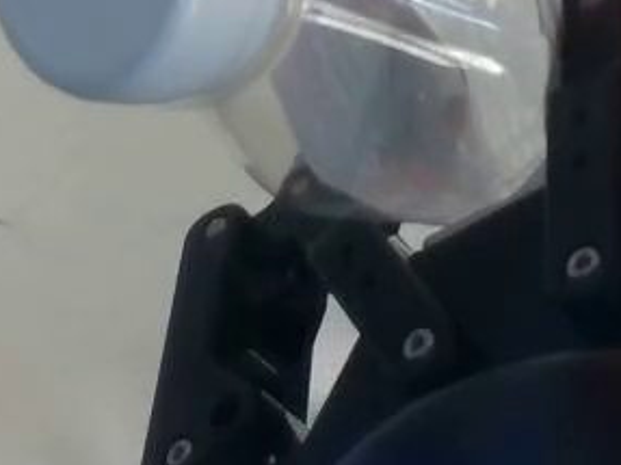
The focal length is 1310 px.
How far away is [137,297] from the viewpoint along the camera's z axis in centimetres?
53.3

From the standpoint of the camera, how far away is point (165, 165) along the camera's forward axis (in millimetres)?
464

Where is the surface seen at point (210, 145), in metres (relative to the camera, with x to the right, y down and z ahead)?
(-0.036, -0.031, 0.468)

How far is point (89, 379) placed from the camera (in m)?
0.572

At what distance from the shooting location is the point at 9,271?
0.471 meters

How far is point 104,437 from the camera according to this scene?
24.84 inches

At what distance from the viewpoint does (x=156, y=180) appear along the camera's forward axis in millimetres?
469

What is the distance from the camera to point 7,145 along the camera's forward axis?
16.18 inches

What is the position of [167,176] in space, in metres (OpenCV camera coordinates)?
(-0.051, -0.020, 0.470)

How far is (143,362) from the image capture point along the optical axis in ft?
1.918

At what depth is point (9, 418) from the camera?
56.6cm

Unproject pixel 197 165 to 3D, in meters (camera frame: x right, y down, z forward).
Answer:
(-0.041, -0.024, 0.474)
